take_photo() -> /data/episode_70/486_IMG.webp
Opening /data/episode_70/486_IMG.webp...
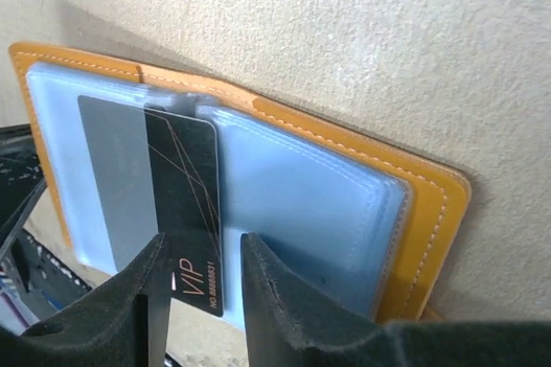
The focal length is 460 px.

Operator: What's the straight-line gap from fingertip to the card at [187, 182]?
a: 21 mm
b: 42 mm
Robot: a
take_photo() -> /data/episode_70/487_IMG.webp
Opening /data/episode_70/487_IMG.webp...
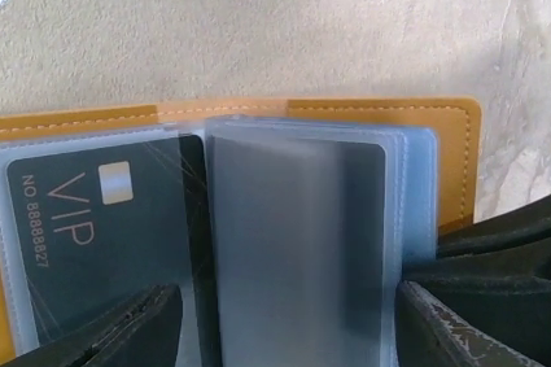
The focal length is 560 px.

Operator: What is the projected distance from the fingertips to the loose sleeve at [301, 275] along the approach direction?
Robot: 6 mm.
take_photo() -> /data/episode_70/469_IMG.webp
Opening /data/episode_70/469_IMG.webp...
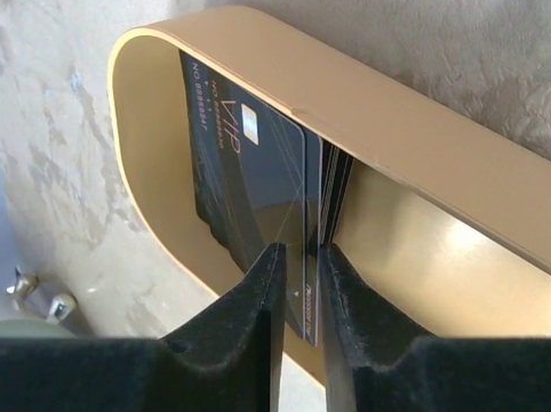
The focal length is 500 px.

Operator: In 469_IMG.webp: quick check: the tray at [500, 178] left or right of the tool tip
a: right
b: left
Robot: a
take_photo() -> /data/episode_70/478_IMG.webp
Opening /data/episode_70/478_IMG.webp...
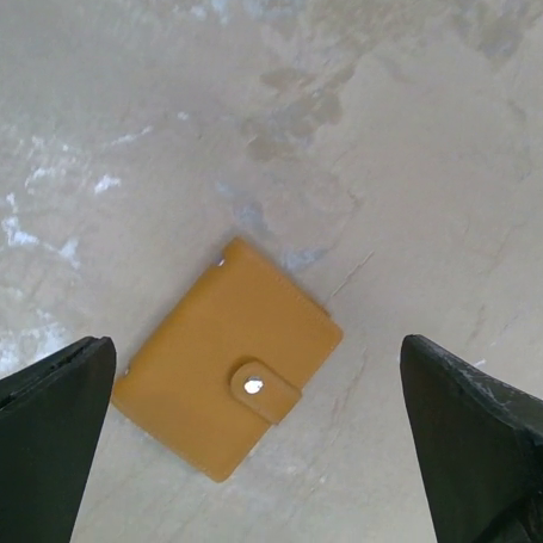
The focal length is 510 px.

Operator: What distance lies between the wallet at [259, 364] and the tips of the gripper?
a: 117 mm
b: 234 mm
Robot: a
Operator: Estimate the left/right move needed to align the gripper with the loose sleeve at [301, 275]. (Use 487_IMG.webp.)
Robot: Right 4 mm.
